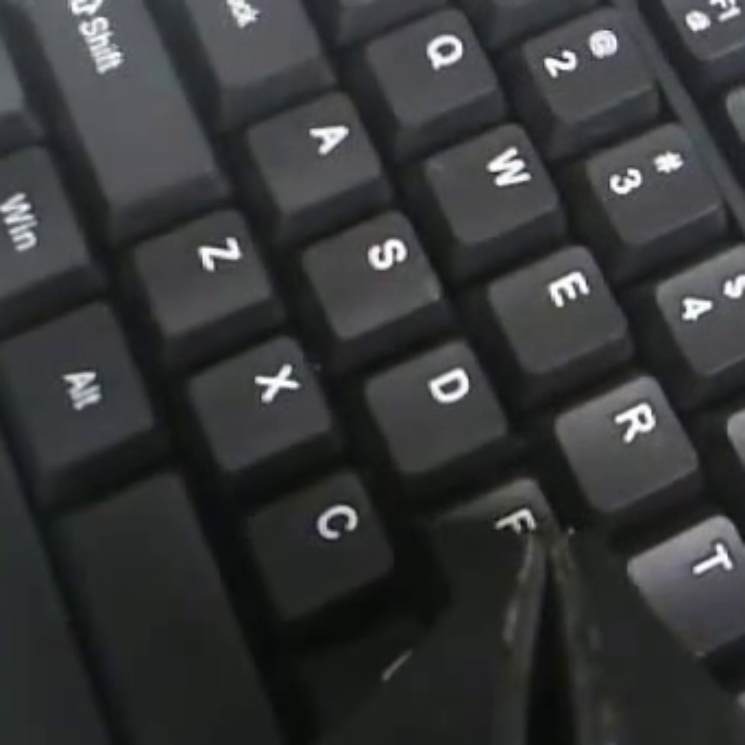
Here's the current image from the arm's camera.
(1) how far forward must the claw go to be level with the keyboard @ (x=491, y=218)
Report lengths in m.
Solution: In the gripper's forward direction, the gap from the tips to the keyboard measures 0.035 m.
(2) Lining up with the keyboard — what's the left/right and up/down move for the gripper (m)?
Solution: The horizontal and vertical correction to target the keyboard is 0.006 m left and 0.043 m up.
